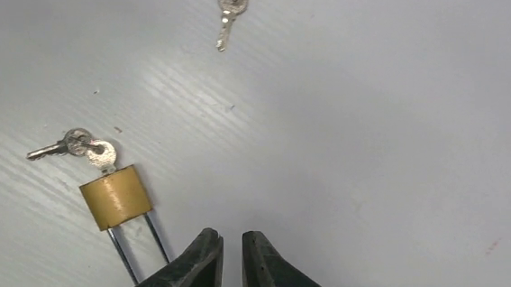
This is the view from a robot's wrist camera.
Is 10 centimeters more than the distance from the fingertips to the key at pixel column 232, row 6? No.
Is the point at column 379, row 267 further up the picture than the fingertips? No.
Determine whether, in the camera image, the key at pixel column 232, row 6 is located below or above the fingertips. Above.
